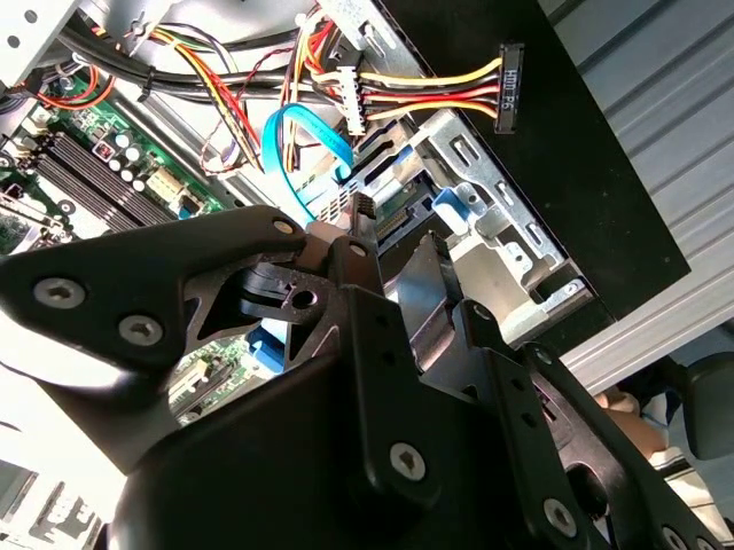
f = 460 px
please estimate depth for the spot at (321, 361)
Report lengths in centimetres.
The spot at (321, 361) sits about 8.4cm away.
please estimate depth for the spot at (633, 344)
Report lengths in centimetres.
The spot at (633, 344) sits about 44.0cm away.
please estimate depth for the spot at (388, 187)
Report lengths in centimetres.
The spot at (388, 187) sits about 18.4cm away.
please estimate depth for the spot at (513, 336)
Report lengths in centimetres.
The spot at (513, 336) sits about 20.0cm away.
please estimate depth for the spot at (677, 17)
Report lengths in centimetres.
The spot at (677, 17) sits about 29.6cm away.
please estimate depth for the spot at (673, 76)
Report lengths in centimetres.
The spot at (673, 76) sits about 31.5cm away.
